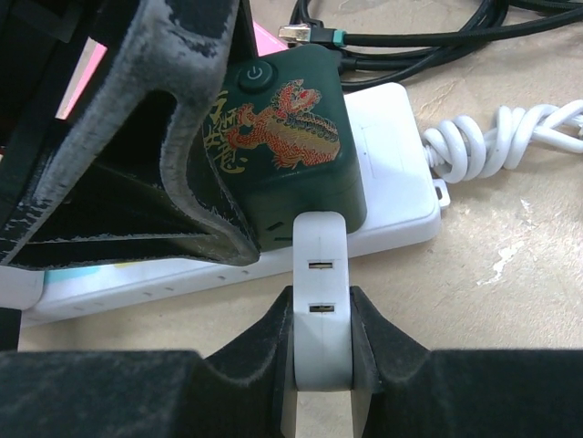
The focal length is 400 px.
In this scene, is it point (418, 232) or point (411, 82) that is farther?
point (411, 82)

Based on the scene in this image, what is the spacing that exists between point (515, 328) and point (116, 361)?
18.2cm

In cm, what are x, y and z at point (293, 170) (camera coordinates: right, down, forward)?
(0.1, -1.5, 12.2)

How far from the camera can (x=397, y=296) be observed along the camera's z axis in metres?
0.190

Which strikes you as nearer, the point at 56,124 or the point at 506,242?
the point at 56,124

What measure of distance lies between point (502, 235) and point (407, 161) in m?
0.062

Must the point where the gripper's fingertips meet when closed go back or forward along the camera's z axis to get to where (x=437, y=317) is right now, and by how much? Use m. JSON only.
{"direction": "forward", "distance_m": 0.034}

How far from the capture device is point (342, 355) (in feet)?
0.262

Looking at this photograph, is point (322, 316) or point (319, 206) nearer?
point (322, 316)

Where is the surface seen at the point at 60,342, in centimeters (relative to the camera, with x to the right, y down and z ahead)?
(-13.2, 7.1, 23.9)

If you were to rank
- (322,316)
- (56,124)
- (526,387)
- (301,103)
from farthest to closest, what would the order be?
(301,103)
(322,316)
(56,124)
(526,387)

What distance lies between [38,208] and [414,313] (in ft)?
0.521

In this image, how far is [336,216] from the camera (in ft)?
0.402

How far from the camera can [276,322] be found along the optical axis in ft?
0.341

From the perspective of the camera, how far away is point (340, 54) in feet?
0.776

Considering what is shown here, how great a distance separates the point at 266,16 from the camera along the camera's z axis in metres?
0.281

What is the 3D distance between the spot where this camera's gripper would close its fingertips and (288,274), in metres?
0.065

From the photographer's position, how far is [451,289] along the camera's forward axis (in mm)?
184

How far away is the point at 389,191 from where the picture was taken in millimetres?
173

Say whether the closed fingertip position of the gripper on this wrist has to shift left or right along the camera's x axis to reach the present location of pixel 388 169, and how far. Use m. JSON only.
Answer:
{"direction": "right", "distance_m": 0.032}

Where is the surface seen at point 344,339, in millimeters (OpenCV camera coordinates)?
(12, 28, 90)

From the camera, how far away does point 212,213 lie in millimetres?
101

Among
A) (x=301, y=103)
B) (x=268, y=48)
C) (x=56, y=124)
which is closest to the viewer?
(x=56, y=124)

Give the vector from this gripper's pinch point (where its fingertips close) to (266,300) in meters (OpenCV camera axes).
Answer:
(-0.025, 0.014, 0.062)

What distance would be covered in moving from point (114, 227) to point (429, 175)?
126 millimetres

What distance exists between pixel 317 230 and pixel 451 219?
4.15 inches

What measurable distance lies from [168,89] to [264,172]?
3.05 inches
